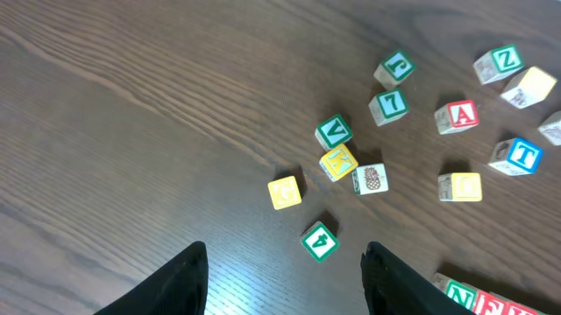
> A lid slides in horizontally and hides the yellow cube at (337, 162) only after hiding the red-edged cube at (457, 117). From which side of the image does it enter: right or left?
Right
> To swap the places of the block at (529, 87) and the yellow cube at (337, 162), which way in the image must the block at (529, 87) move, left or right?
Left
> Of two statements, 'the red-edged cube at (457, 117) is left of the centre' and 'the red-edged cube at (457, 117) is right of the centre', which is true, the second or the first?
The second
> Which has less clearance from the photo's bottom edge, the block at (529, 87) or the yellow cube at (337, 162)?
The yellow cube
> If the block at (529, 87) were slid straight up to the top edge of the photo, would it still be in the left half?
No
